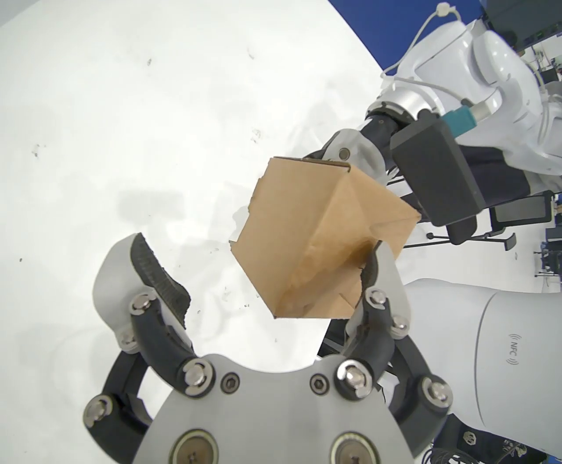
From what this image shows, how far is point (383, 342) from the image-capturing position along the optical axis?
0.233ft

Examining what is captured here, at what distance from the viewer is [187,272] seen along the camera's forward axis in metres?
0.268

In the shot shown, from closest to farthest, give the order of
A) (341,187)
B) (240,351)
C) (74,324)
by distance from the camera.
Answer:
(341,187) → (74,324) → (240,351)

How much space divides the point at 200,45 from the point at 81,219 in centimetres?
29.1

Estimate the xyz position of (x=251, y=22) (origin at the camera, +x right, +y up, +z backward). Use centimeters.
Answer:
(-3.7, 36.3, -33.5)

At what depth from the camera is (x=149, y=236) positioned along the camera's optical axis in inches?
9.87

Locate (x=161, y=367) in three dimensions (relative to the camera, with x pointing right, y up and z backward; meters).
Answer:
(-0.035, -0.041, -0.063)

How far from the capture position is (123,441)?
5.4 cm

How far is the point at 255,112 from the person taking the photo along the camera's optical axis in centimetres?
32.9

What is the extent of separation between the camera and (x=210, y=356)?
6.4 centimetres

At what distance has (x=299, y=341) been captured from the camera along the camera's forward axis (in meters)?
0.338

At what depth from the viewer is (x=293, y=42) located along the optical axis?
0.373 m

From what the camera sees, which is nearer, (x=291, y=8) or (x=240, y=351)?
(x=240, y=351)

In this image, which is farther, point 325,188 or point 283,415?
point 325,188

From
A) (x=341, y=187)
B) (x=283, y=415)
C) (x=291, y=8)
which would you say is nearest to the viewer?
(x=283, y=415)

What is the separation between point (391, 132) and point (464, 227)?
1.496m

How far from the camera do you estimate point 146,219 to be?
25.0 cm

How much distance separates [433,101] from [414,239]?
5.789 ft

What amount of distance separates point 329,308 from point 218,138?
0.275 m

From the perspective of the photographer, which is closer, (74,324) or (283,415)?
(283,415)

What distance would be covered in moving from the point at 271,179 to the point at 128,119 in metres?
0.226

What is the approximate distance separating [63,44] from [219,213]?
27.1cm

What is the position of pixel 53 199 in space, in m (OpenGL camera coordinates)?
(-0.234, 0.040, -0.208)
